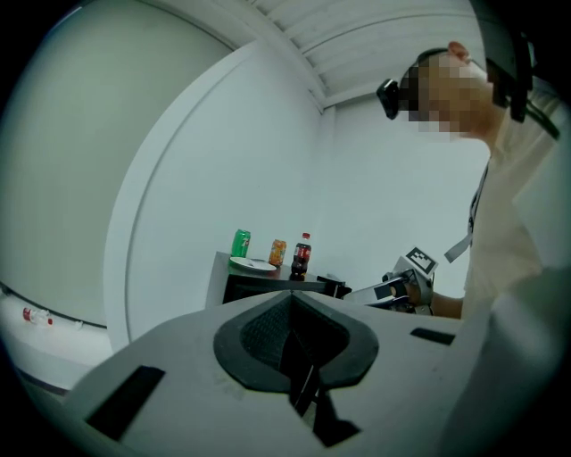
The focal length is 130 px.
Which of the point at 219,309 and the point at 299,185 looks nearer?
the point at 219,309

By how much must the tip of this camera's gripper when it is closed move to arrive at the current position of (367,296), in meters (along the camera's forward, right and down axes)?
(0.067, 0.114, 0.054)

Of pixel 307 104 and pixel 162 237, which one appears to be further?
pixel 307 104

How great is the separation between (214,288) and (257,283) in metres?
0.18

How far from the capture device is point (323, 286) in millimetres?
429

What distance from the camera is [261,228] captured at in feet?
2.49

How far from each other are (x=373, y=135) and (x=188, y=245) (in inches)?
56.82

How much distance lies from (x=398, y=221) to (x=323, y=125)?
1178mm

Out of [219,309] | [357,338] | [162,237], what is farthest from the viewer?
[162,237]

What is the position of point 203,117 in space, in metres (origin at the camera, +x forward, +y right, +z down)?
(0.454, -0.385, -0.506)

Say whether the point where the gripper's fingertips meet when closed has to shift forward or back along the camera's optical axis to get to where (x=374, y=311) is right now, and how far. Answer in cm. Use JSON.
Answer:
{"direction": "back", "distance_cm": 4.3}

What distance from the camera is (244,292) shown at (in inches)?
11.02

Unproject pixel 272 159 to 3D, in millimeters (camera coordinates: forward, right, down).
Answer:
(786, -97, -427)

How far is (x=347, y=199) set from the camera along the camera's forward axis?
0.88 metres

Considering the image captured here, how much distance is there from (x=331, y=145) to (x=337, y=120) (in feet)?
1.25

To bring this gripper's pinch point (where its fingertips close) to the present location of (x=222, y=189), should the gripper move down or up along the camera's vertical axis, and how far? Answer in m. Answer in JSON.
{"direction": "up", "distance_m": 0.230}

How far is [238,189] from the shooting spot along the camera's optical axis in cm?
64.0

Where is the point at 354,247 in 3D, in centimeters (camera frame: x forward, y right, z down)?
(77.0, 40.7, 12.3)

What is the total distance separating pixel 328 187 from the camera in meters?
0.99

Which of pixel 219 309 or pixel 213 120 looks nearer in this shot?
pixel 219 309

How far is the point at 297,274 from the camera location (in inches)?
19.00

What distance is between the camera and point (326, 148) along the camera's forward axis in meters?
1.07

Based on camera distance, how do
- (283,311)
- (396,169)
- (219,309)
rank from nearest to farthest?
(219,309) < (283,311) < (396,169)

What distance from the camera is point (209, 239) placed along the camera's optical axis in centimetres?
54.4

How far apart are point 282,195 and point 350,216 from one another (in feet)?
1.53

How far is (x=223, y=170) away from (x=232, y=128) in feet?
0.78

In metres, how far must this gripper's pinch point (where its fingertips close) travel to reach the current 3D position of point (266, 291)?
0.23
